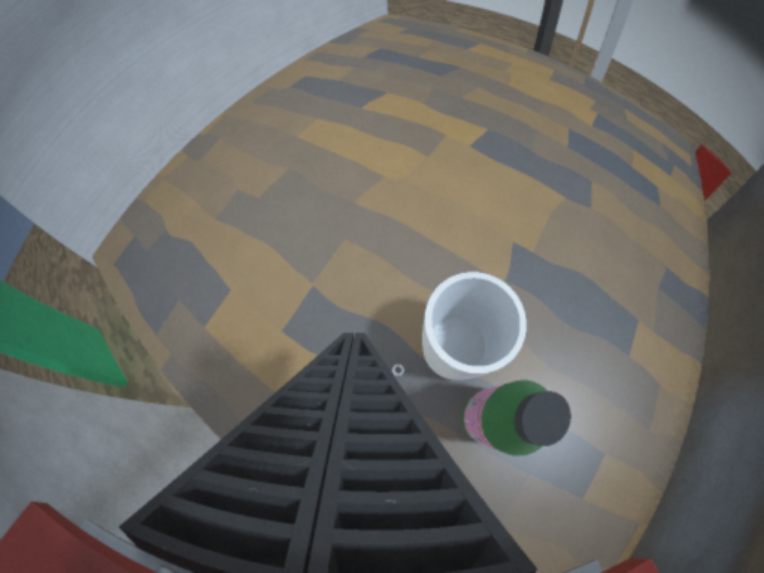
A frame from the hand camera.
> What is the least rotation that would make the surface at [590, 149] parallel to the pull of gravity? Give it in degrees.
90
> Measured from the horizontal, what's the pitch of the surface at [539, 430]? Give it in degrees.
0
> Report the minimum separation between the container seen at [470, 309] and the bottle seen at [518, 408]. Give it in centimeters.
1.2
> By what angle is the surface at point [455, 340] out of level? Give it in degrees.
0
